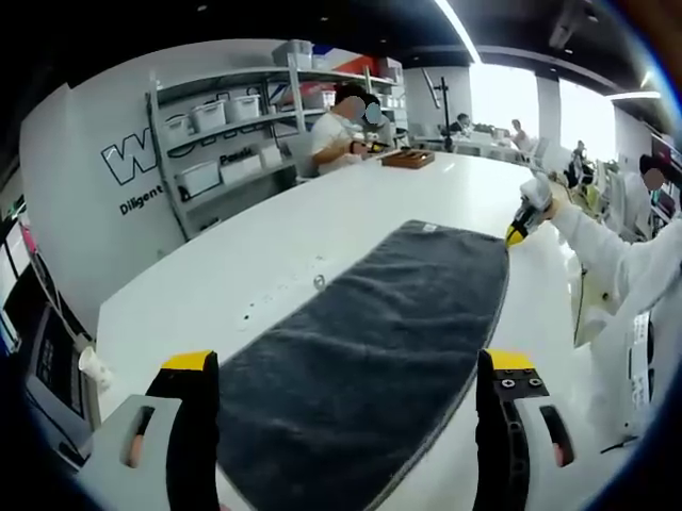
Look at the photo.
- the surface at [183, 221] distance from the surface at [266, 162]: 3.8 feet
- more remote of the surface at [277, 438] and the surface at [309, 114]: the surface at [309, 114]
- camera proximity the surface at [246, 423] vs the surface at [239, 203]: the surface at [246, 423]
- depth at the surface at [261, 94]: 7.3 feet
- the surface at [266, 162] vs the surface at [183, 221] nearer camera: the surface at [183, 221]
- distance the surface at [261, 94] to the surface at [309, 114]: 2.5 feet
